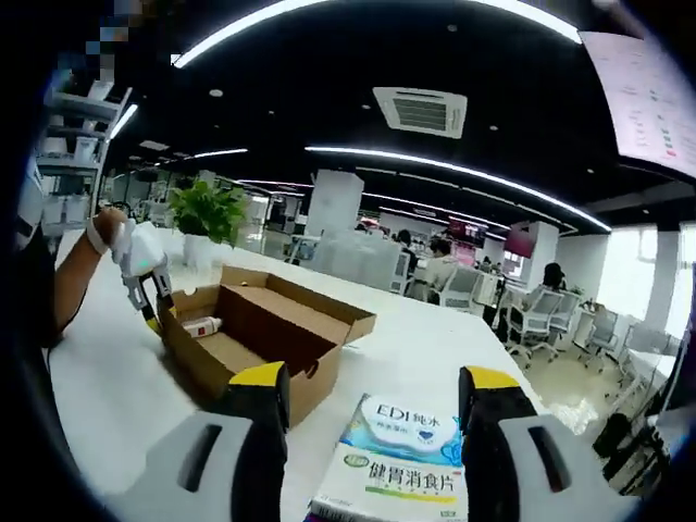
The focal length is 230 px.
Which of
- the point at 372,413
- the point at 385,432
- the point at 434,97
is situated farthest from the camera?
the point at 434,97

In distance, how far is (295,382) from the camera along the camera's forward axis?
0.210m

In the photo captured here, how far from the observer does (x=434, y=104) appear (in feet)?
6.447

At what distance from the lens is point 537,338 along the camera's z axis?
252.4cm

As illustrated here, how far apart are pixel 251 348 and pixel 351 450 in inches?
11.23

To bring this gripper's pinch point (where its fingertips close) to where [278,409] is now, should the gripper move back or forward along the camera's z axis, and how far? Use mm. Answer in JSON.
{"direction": "back", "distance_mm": 58}

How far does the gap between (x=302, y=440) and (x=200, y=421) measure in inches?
9.14

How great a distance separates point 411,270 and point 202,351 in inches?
112.85

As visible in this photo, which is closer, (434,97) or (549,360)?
(434,97)

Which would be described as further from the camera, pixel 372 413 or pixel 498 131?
pixel 498 131

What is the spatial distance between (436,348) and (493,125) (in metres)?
2.861

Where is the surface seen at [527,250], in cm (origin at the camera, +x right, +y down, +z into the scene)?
(242.8, -21.5, 276.2)

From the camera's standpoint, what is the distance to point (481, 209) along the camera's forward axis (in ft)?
15.646

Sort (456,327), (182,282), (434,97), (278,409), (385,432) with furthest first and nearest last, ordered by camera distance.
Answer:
(434,97) → (456,327) → (182,282) → (385,432) → (278,409)

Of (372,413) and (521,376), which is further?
(521,376)

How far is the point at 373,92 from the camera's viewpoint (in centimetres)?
211.0

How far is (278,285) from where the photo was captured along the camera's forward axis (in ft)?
1.721

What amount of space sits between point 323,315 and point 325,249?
825mm

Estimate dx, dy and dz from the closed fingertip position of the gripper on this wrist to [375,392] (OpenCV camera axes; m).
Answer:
(0.009, 0.161, 0.221)

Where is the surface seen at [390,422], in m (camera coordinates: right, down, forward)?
(0.029, 0.169, 0.203)

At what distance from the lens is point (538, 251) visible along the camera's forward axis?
4439 mm

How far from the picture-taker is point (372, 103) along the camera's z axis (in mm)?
2399

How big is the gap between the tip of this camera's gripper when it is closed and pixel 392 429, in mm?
135

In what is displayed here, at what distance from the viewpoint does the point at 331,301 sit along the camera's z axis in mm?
471

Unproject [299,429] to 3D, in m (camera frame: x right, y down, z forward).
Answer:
(-0.083, 0.211, 0.231)

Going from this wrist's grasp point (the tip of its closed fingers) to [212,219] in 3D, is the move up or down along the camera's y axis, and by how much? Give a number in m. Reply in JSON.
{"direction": "up", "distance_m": 0.224}

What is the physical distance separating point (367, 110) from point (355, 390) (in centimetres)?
319.3
